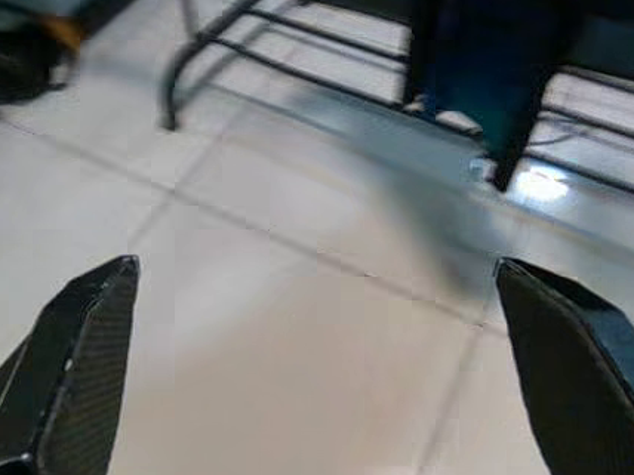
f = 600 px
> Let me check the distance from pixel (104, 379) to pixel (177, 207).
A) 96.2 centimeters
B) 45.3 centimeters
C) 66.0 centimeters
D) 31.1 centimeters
A) 96.2 centimeters
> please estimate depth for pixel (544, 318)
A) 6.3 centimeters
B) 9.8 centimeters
B) 9.8 centimeters
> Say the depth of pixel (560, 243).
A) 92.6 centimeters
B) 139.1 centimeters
A) 92.6 centimeters
